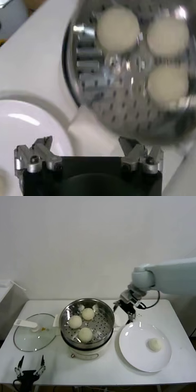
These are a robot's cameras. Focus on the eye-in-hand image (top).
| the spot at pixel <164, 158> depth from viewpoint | 55 centimetres |
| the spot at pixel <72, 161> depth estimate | 16 centimetres |
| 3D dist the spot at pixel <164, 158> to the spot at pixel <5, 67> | 51 centimetres |
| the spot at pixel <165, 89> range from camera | 34 centimetres |
